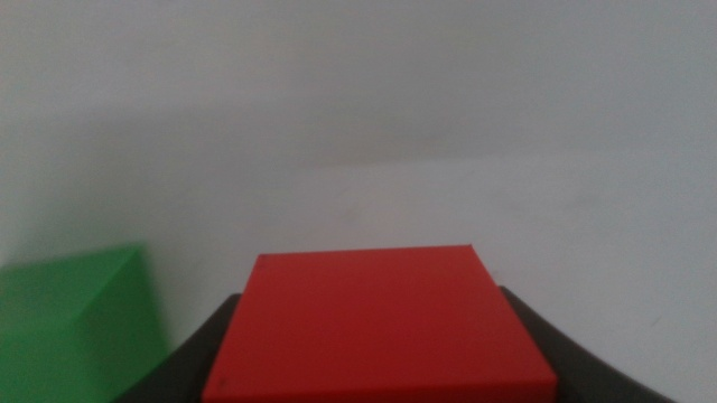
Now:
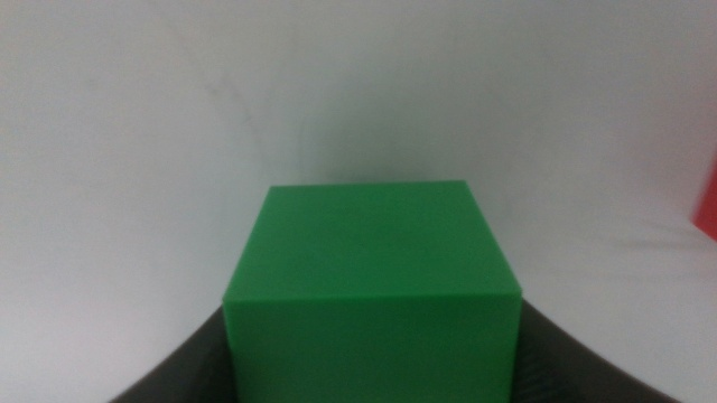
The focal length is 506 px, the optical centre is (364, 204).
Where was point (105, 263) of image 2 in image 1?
out of view
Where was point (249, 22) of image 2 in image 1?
out of view
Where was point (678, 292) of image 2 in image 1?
hidden
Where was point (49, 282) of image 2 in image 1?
out of view
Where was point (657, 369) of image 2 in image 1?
out of view
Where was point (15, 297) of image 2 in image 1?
out of view
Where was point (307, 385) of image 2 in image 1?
out of view
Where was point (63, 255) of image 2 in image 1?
out of view
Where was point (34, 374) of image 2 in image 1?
out of view
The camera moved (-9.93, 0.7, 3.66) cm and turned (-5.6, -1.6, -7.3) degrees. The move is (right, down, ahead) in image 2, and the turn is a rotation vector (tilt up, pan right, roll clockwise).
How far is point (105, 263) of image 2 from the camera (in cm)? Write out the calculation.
Match in image 1: out of view, so can't triangulate
Depth by eye ≈ 15.5 cm
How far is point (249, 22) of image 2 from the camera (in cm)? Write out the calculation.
Match in image 1: out of view, so can't triangulate
Depth by eye ≈ 12.8 cm
